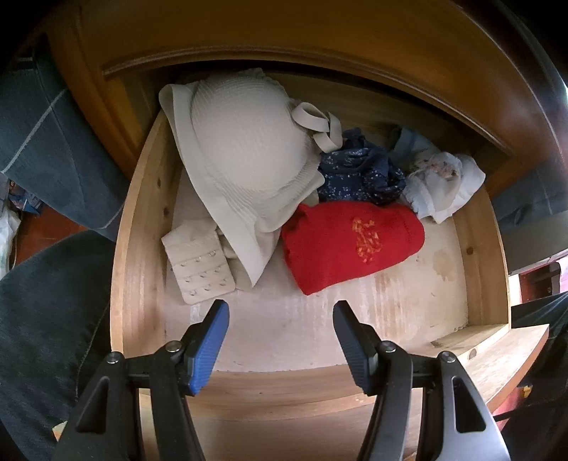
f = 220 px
the cream padded bra at (245, 160)–the red folded garment at (351, 245) distance: 3.6 in
pixel (229, 385)–pixel (258, 129) distance: 7.0 in
pixel (156, 367)–pixel (309, 335) distance: 4.8 in
